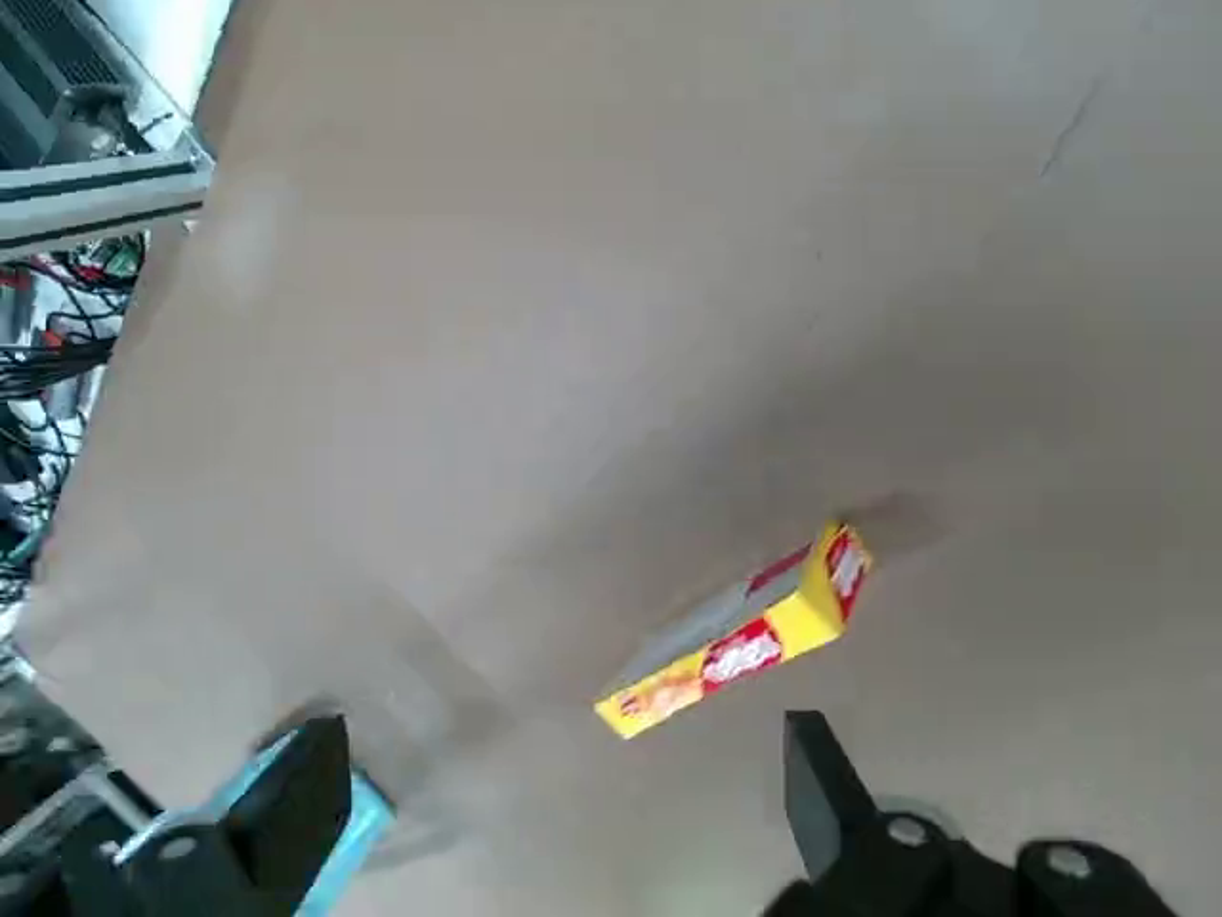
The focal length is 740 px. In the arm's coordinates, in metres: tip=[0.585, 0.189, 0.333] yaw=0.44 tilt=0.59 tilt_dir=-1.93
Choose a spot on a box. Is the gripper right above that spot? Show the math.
Box: at (787, 610)
Going straight down, the gripper lands at: (850, 296)
Offset right in the image ≈ 0.003 m
Offset up in the image ≈ -0.157 m
Image right, in the arm's axes = (cos(yaw), sin(yaw)) = (cos(0.44), sin(0.44)) = (0.905, 0.426)
Image up, in the arm's axes = (-sin(yaw), cos(yaw)) = (-0.426, 0.905)
Move = offset right · image right + offset up · image up = 0.003 · (0.905, 0.426) + (-0.157) · (-0.426, 0.905) = (0.070, -0.141) m
Target = tip + move = (0.585, 0.189) + (0.070, -0.141) = (0.655, 0.048) m
Length of the move = √(0.070² + (-0.141)²) = 0.157 m
Lined up (within 0.02 m)? 0.157 ≥ 0.02, so no
